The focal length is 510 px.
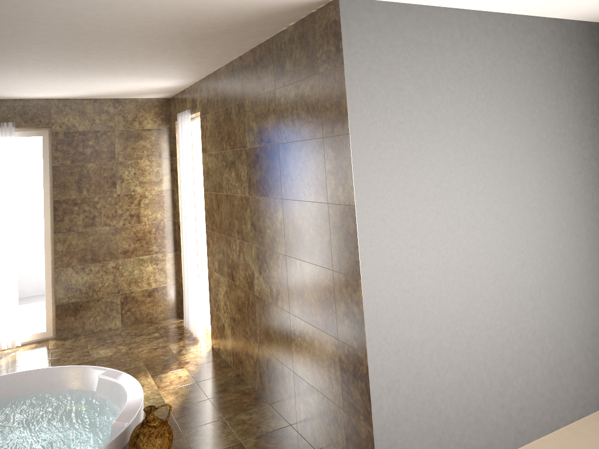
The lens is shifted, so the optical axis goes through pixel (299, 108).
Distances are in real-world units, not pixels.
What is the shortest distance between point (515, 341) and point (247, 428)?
1.75 metres

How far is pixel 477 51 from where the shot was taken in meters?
3.03

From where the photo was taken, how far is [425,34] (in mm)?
2858

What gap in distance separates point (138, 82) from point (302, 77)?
234cm

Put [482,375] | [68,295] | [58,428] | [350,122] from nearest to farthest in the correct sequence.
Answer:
[350,122], [482,375], [58,428], [68,295]

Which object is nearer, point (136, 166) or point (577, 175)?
point (577, 175)

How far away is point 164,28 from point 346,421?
7.77 ft

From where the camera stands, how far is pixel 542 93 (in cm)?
325

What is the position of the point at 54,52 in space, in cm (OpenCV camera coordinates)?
(-165, -37, 340)

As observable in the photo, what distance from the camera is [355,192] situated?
99.3 inches

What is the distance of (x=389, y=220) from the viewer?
2.59 metres

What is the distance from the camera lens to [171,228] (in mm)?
5817

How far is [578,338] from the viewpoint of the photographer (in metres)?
3.13

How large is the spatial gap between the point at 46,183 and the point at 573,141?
4.98 metres

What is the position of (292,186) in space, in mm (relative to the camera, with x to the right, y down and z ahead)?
(-45, 484, 3137)

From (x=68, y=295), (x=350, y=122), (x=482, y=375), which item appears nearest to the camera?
(x=350, y=122)

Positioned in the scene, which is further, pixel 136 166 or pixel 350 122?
pixel 136 166

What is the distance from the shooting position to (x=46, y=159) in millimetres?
5413

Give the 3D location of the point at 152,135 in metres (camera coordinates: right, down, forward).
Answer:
(-1.70, 0.32, 5.85)

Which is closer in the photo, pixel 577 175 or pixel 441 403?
pixel 441 403

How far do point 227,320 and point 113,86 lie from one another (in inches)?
95.0

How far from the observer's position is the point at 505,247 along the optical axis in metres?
2.94

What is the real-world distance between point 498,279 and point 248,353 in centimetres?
201
